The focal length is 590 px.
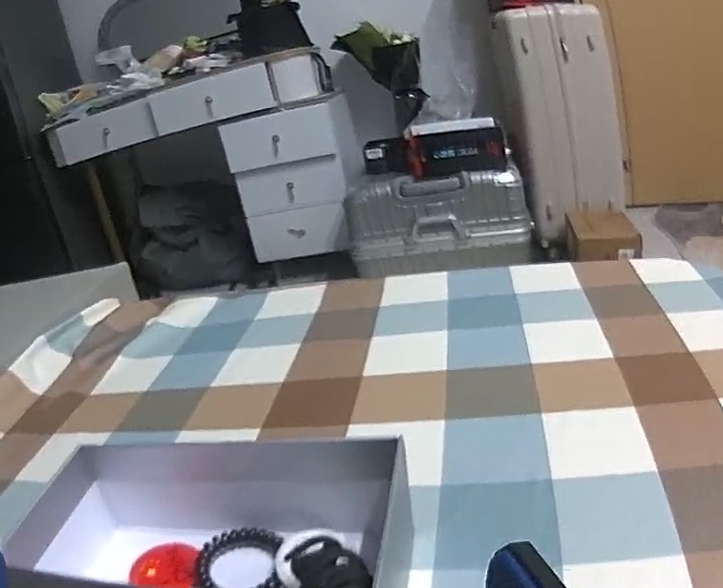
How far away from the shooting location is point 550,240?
1.645m

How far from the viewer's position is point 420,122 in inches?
65.84

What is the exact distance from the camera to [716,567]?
0.221 m

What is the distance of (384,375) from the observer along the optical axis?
0.436 m

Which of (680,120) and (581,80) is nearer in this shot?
(581,80)

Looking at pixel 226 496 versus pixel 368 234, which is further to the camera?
pixel 368 234

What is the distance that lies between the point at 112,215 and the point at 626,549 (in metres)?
2.119

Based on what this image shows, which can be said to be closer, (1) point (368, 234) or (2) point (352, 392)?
(2) point (352, 392)

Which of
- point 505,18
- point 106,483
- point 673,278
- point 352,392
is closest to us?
point 106,483

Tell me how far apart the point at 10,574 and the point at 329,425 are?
22.6cm

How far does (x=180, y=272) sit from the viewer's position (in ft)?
6.405

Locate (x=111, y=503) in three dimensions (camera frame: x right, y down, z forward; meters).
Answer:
(-0.143, 0.120, 0.303)

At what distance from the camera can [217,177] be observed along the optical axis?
2155 millimetres

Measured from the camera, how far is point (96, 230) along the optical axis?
6.706 feet

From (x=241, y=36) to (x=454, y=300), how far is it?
1441 mm

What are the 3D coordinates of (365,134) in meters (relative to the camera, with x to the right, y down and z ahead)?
(0.027, -0.564, 2.040)

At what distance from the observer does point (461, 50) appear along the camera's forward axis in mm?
1942

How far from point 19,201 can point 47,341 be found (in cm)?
160.7

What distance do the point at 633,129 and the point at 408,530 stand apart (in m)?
2.103

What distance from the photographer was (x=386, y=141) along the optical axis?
1644 mm

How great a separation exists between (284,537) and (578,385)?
0.221 m

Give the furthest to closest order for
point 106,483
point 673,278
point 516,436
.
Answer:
point 673,278 > point 516,436 > point 106,483

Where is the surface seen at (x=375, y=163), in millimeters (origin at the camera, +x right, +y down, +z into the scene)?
(46, -353, 1585)
